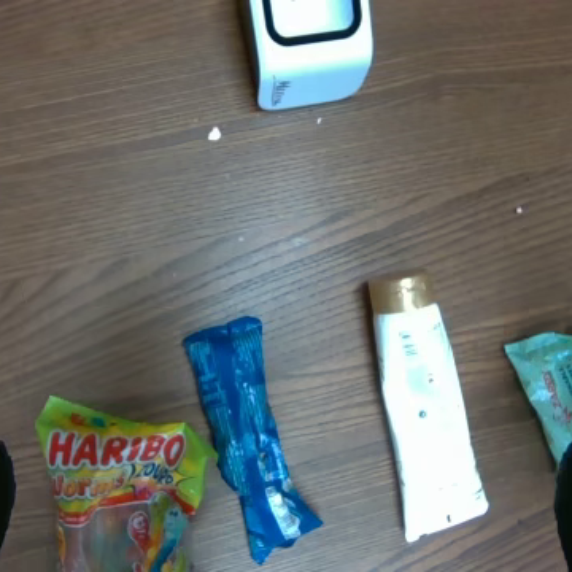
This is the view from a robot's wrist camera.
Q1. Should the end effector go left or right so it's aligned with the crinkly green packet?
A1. right

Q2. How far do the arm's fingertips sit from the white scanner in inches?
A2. 14.0

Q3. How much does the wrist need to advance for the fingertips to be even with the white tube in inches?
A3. 10.0

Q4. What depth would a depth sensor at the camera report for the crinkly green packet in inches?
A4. 16.8

